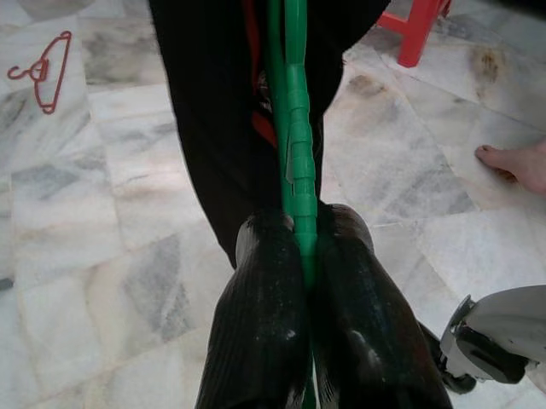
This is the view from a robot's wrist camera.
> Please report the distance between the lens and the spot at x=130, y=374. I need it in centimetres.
74.7 centimetres
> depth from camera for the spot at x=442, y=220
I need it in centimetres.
89.5 centimetres
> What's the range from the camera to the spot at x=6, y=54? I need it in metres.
1.152 metres
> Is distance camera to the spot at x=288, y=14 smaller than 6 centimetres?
No
